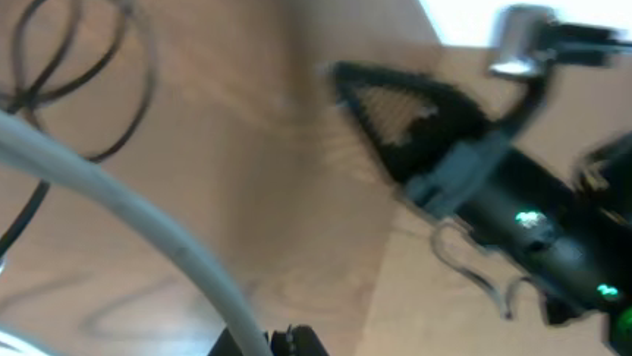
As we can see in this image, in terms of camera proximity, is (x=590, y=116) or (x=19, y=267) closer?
(x=19, y=267)

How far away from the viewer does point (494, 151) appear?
0.844 ft

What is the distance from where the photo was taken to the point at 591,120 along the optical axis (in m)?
0.90

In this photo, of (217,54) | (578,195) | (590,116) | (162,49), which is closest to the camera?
(578,195)

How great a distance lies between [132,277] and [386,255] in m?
0.68

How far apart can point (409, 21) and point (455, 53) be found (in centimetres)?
20.8

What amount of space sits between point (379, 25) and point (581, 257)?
1.866 ft

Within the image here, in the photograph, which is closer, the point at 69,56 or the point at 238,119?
the point at 69,56

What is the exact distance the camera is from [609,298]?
0.922 feet

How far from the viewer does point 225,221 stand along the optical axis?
53.3 cm

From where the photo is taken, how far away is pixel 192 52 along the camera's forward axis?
43.6 centimetres

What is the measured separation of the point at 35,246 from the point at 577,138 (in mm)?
893

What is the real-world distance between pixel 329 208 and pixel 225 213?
25.7 cm

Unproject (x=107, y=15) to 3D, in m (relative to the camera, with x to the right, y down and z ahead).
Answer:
(-0.159, -0.125, 0.350)

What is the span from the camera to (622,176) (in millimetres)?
271

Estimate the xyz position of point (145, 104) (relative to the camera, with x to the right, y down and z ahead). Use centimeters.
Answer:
(-14.8, -6.3, 40.1)

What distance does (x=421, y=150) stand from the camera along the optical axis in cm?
28.1

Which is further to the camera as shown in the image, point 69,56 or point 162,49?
point 162,49

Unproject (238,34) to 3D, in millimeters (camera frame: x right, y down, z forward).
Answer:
(-81, -147, 485)

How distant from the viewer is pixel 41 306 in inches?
13.87

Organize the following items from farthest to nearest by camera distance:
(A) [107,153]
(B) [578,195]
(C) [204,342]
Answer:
(C) [204,342] → (A) [107,153] → (B) [578,195]

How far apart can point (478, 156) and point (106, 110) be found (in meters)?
0.28

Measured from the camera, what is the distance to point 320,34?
622 millimetres
